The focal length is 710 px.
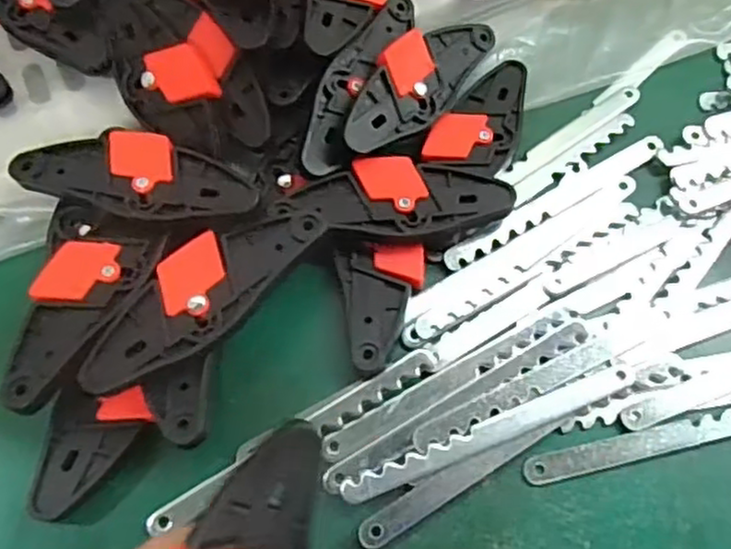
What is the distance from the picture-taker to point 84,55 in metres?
0.39

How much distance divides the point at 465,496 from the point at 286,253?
0.469ft

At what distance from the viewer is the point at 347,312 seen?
1.204 ft

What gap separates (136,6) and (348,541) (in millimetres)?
295

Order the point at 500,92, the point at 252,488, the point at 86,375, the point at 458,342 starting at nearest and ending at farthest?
the point at 252,488 < the point at 86,375 < the point at 458,342 < the point at 500,92

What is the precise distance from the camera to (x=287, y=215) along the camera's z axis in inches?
14.27

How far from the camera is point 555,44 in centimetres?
42.9

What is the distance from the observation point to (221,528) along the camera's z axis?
252 mm

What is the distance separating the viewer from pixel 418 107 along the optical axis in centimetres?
38.6

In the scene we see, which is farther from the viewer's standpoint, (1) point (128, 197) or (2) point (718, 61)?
(2) point (718, 61)

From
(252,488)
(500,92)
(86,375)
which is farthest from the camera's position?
(500,92)

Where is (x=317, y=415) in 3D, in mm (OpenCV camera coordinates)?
(-22, 66, 346)

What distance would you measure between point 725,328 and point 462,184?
157mm

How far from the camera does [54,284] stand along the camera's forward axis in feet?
1.14

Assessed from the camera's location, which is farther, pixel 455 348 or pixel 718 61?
pixel 718 61

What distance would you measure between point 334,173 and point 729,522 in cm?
25.8

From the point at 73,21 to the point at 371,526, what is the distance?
0.31m

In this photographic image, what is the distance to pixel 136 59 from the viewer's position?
1.254 feet

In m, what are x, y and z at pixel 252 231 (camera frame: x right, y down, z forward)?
(-0.055, -0.022, 0.353)

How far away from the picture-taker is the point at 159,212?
354 mm

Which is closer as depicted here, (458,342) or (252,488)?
(252,488)

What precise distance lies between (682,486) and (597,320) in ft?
0.29

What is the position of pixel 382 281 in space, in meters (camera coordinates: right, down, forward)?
(0.009, 0.003, 0.370)
